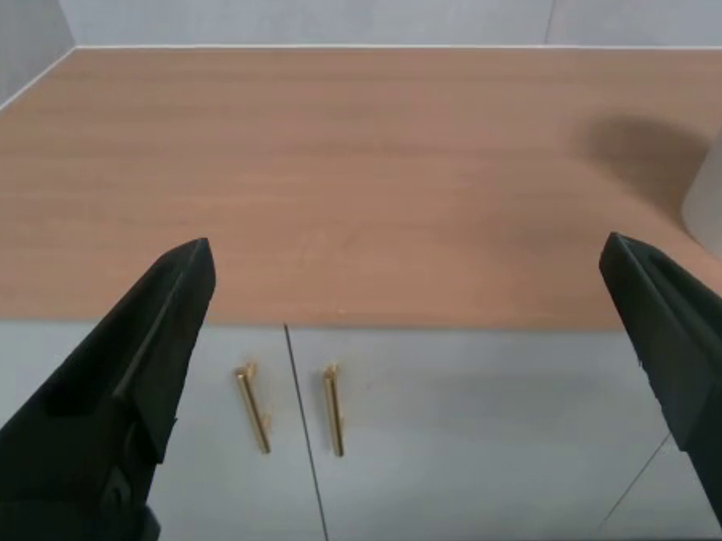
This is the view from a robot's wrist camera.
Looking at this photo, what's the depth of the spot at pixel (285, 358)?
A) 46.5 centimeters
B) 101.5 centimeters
A)
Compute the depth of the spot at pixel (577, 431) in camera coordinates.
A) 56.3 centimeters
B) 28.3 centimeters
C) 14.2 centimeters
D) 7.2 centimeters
A)
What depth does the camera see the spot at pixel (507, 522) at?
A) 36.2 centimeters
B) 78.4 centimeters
B)
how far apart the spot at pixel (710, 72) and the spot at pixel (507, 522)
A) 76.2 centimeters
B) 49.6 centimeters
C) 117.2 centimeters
A)
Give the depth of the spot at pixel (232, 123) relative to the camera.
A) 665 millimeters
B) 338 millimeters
A)
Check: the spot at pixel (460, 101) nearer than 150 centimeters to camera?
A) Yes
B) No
A)
